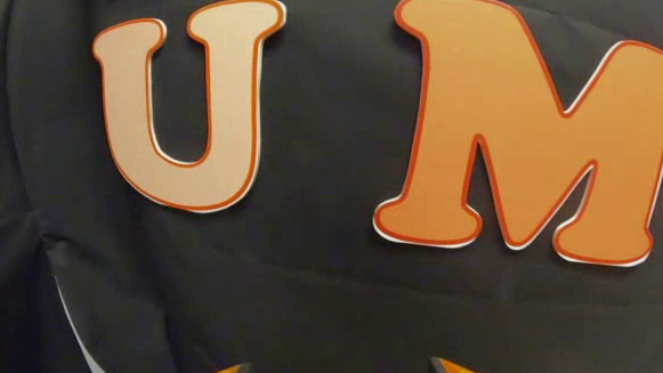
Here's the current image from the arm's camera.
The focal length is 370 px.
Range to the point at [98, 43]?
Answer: About 43.7 centimetres
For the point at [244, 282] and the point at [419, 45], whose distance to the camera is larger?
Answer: The point at [244, 282]
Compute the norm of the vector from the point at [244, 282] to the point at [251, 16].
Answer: About 38.8 centimetres
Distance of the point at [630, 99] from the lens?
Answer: About 28.4 centimetres
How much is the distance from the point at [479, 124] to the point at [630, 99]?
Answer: About 18.6 centimetres
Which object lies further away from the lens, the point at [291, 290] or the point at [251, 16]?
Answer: The point at [291, 290]
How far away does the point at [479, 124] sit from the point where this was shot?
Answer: About 33.3 centimetres
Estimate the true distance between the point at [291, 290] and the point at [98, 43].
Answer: About 51.2 centimetres
